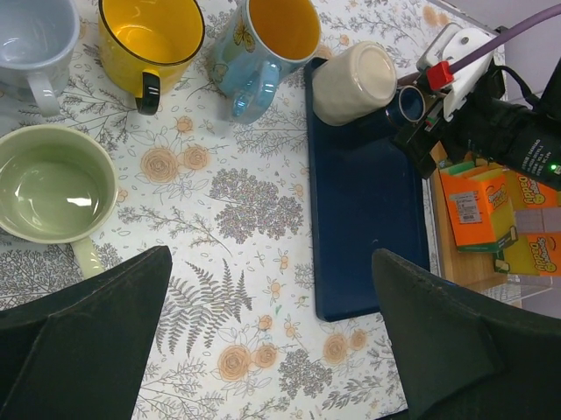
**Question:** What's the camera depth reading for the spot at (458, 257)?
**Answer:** The spot at (458, 257) sits about 23.1 inches away.

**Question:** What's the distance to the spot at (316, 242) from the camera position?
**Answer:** The spot at (316, 242) sits about 17.9 inches away.

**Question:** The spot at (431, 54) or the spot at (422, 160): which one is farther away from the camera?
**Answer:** The spot at (422, 160) is deeper.

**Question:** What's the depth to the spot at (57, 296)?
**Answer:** The depth is 3.5 inches.

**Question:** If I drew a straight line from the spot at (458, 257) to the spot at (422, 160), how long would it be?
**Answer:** ~11.2 inches

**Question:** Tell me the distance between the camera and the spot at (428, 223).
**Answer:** The depth is 22.6 inches.

